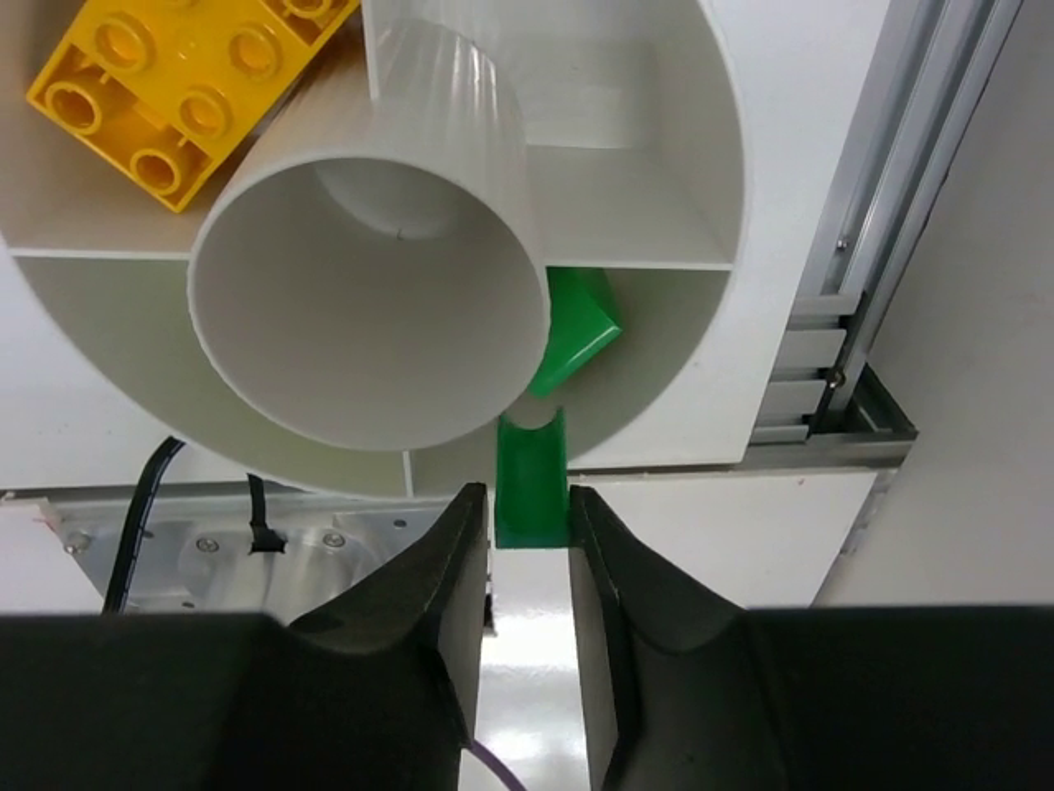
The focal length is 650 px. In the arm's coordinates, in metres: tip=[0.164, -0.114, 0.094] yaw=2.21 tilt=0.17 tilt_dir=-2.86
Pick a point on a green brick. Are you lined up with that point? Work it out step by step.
Green brick: at (532, 478)
Going straight down, the gripper lands at: (509, 258)
Gap right in the image ≈ 0.002 m
Gap up in the image ≈ 0.014 m (measured parallel to the ground, though from here the point appears below the landing spot)
Image right, in the arm's axes = (cos(yaw), sin(yaw)) = (cos(2.21), sin(2.21)) = (-0.597, 0.803)
Image up, in the arm's axes = (-sin(yaw), cos(yaw)) = (-0.803, -0.597)
Move = gap right * image right + gap up * image up = 0.002 * (-0.597, 0.803) + 0.014 * (-0.803, -0.597) = (-0.012, -0.007) m
Target = tip + move = (0.164, -0.114) + (-0.012, -0.007) = (0.152, -0.121) m
Length of the move = sqrt((-0.012)^2 + (-0.007)^2) = 0.014 m
Lined up (within 0.02 m)? 0.014 < 0.02, so yes
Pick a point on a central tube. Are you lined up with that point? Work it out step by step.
Central tube: at (371, 305)
Going straight down, the gripper lands at: (509, 258)
Gap right in the image ≈ -0.036 m
Gap up in the image ≈ 0.027 m (measured parallel to the ground, though from here the point appears below the landing spot)
Image right, in the arm's axes = (cos(yaw), sin(yaw)) = (cos(2.21), sin(2.21)) = (-0.597, 0.803)
Image up, in the arm's axes = (-sin(yaw), cos(yaw)) = (-0.803, -0.597)
Move = gap right * image right + gap up * image up = -0.036 * (-0.597, 0.803) + 0.027 * (-0.803, -0.597) = (0.000, -0.045) m
Target = tip + move = (0.164, -0.114) + (0.000, -0.045) = (0.164, -0.159) m
Length of the move = sqrt(0.000^2 + (-0.045)^2) = 0.045 m
Lined up (within 0.02 m)? 0.045 >= 0.02, so no
